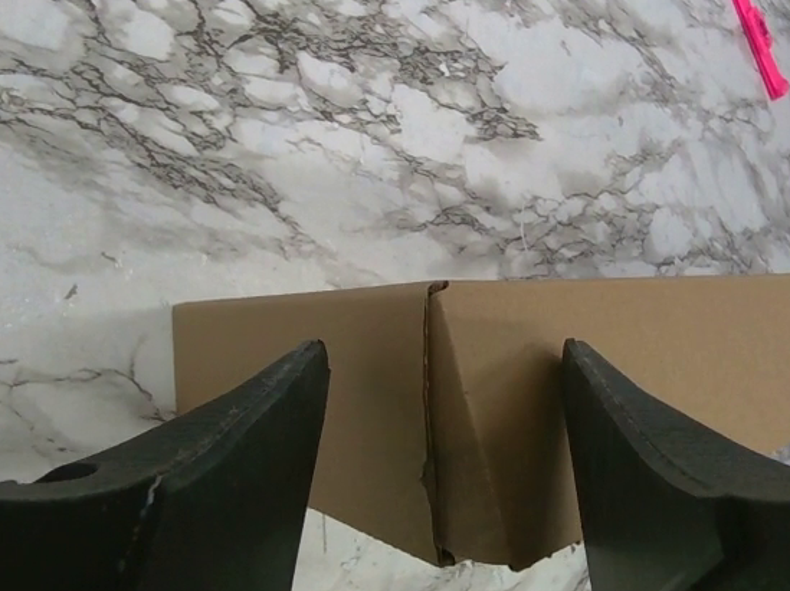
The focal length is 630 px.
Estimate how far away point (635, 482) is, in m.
0.082
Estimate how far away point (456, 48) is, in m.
0.396
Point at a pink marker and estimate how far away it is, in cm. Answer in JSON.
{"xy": [747, 12], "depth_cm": 67.9}
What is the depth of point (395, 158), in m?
0.356
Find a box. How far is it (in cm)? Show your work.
Position in the image: (442, 475)
Edges: (532, 281), (538, 559)
Size in the image = sqrt((538 - 532)^2 + (559 - 281)^2) = 278 px
Physical size: about 6.3 cm
Distance = focal length * physical size / size in the image = 630 * 6.3 / 278 = 14.3 cm
